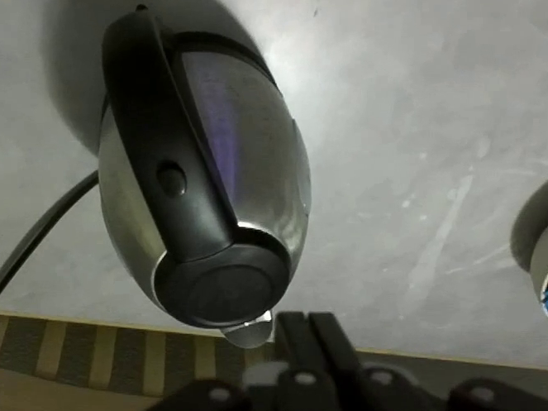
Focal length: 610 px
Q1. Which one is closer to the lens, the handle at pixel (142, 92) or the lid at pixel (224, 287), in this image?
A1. The handle

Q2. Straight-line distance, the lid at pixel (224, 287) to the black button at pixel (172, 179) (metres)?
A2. 0.078 metres

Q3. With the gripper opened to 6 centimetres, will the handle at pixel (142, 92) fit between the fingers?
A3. Yes

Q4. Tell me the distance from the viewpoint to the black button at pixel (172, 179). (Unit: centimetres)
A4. 31.5 centimetres

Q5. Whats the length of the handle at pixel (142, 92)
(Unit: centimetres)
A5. 13.8 centimetres

